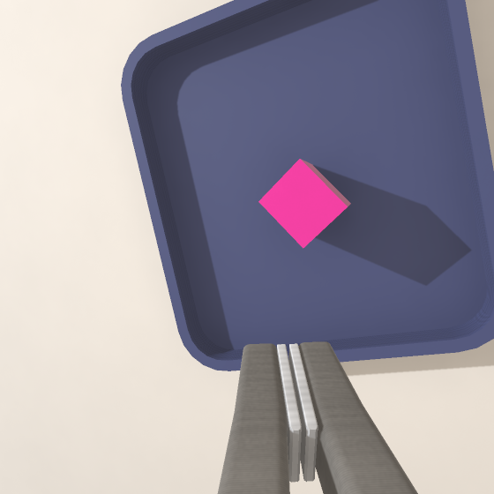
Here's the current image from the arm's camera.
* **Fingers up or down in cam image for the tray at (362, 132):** up
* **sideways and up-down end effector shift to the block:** 2.1 cm to the right, 1.1 cm up
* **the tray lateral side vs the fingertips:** right
